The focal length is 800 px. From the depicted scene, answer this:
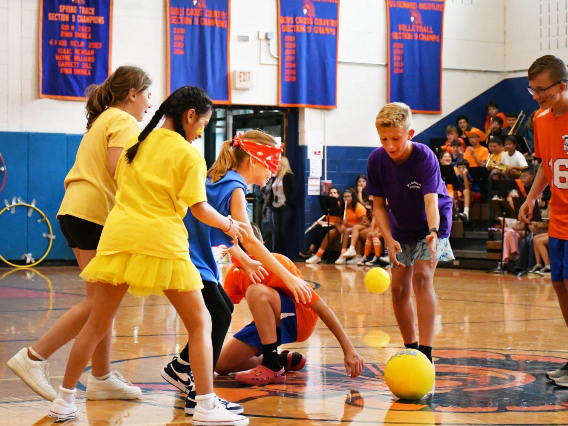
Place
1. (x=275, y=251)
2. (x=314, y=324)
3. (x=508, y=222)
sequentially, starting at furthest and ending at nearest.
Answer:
(x=275, y=251) → (x=508, y=222) → (x=314, y=324)

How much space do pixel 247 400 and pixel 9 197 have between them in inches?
387

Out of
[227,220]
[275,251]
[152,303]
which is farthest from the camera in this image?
[275,251]

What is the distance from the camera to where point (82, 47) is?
12.8m

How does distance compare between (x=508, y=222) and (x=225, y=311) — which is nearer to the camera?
(x=225, y=311)

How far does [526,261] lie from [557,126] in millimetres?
7525

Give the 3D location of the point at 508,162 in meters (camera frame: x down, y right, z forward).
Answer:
(-0.81, 3.62, 12.86)

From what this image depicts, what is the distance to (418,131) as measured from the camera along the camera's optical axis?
15152 millimetres

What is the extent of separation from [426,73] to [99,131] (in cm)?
1231

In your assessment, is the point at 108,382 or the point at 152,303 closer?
the point at 108,382

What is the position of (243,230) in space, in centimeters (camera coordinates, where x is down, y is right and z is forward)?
(7, -16, 315)

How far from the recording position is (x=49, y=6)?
41.3 feet

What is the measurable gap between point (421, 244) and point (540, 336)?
5.47 ft

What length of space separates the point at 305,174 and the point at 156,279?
11.4 m

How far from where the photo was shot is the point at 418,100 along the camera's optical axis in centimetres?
1506

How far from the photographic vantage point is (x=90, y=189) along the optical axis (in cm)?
356

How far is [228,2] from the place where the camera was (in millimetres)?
13757

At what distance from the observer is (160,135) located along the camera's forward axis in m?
3.16

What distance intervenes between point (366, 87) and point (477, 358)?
1079 cm

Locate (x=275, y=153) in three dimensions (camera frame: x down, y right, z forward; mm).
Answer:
(-293, -40, 3935)

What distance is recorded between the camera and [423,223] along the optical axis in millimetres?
4356

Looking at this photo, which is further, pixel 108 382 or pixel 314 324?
pixel 314 324

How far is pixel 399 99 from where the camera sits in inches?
588
